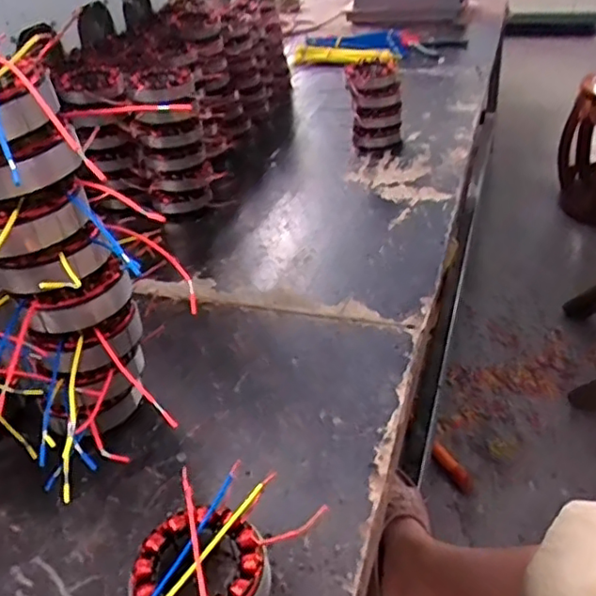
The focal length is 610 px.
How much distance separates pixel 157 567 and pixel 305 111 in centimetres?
101.8

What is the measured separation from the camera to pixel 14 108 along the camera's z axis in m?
0.370

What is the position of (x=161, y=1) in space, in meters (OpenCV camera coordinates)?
(-0.283, -0.613, 1.258)

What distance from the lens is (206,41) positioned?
38.69 inches

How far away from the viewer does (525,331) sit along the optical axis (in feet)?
4.513

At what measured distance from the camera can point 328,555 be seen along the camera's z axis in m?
0.424

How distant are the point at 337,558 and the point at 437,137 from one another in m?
0.783

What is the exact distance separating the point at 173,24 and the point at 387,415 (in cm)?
76.7

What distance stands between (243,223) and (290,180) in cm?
15.3

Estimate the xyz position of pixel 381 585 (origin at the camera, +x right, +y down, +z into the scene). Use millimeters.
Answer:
(104, 359, 761)

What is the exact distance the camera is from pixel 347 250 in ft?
2.463

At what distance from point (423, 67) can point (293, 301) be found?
87.8 centimetres

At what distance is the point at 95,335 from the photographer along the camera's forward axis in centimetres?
47.3

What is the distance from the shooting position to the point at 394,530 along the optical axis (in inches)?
30.70

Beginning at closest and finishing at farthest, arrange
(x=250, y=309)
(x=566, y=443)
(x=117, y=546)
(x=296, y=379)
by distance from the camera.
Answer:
(x=117, y=546) → (x=296, y=379) → (x=250, y=309) → (x=566, y=443)

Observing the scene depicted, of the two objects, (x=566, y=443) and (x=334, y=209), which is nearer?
(x=334, y=209)

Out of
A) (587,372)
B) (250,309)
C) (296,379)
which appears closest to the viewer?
(296,379)

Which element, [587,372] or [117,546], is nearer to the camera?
[117,546]

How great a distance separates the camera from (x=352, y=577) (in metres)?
0.408

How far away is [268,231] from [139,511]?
0.444 metres

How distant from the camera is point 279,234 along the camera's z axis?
81.1 centimetres

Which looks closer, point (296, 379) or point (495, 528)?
point (296, 379)

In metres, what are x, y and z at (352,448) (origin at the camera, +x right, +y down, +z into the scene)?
(0.045, 0.123, 0.498)
